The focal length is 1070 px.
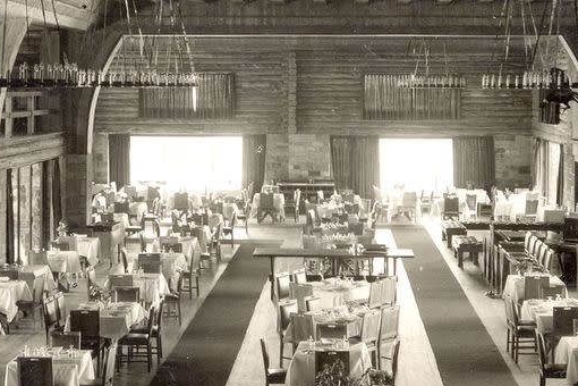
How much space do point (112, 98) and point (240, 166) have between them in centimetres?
407

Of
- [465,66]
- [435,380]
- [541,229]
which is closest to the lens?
[435,380]

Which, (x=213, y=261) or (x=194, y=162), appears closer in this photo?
(x=213, y=261)

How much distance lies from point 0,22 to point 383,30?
299 inches

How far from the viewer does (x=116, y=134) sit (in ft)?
98.7

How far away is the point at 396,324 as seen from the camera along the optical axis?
13.2 m

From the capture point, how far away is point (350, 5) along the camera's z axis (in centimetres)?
2095

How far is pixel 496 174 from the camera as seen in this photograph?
2964 cm

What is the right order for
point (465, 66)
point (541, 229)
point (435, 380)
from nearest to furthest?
1. point (435, 380)
2. point (541, 229)
3. point (465, 66)

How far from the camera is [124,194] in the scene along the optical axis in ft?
89.7

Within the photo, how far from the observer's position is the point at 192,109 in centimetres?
2971

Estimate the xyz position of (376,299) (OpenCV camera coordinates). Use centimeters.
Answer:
(118, 143, 1440)

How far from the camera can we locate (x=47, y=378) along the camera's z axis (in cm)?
1049

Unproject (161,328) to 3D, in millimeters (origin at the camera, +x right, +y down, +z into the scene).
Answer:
(-1859, 1974, 15502)

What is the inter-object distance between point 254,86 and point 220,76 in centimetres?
98

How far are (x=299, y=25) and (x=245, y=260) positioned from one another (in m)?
4.88

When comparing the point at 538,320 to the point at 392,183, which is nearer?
the point at 538,320

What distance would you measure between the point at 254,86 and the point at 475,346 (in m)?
16.1

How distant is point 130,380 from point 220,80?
17461 millimetres

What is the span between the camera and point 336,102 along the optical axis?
96.2 ft

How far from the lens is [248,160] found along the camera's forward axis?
1171 inches

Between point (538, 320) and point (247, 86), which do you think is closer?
point (538, 320)

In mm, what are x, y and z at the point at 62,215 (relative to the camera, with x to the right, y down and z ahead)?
(-4640, 454, 21746)
